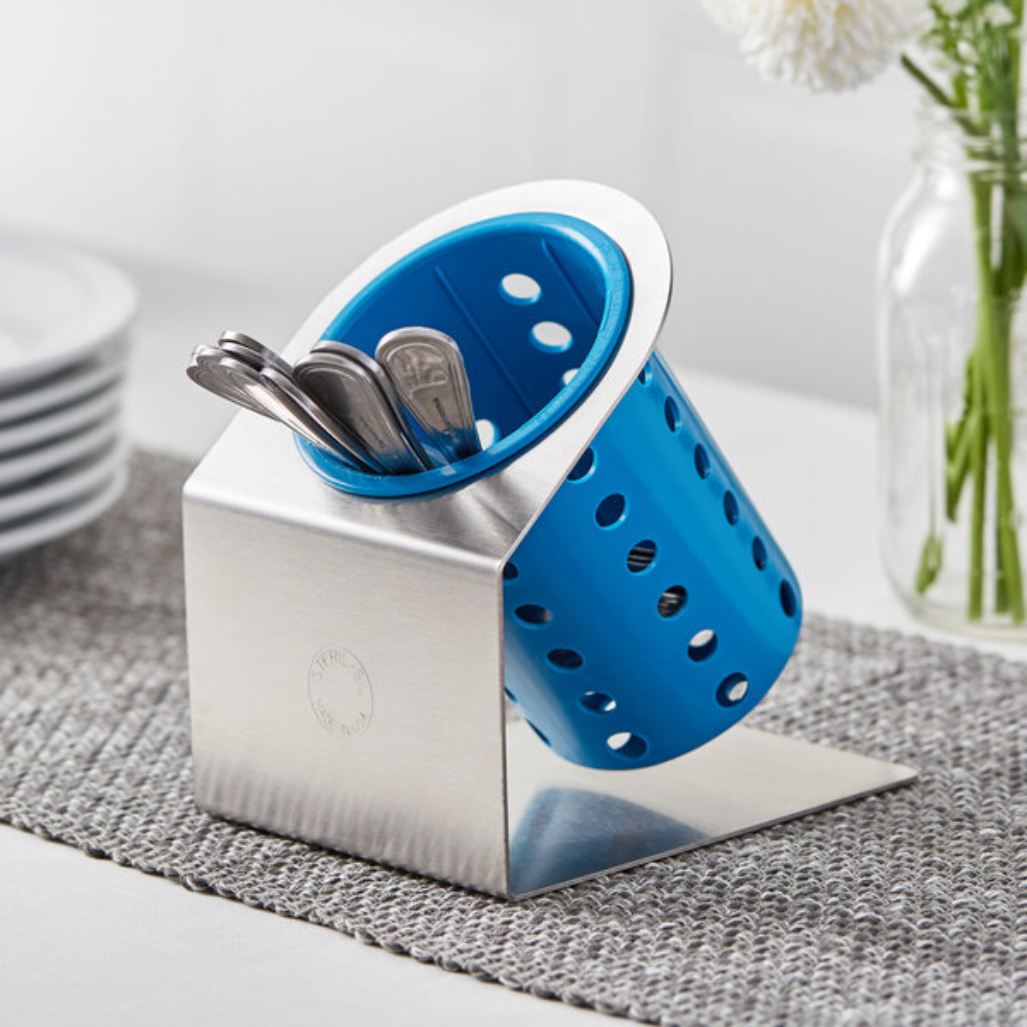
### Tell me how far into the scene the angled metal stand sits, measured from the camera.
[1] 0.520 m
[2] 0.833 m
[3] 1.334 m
2

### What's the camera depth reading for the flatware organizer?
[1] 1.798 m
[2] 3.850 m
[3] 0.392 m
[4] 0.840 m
4

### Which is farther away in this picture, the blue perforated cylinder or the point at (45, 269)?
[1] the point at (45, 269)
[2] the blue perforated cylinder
1

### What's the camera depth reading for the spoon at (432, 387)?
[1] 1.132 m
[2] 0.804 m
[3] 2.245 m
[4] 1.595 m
2

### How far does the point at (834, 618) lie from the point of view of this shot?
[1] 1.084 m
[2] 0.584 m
1

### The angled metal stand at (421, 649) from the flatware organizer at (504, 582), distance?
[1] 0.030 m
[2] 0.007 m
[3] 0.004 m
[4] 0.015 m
1

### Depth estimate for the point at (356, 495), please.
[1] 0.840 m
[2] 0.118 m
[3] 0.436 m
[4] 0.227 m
1

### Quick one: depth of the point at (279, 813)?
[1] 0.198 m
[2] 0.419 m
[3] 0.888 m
3

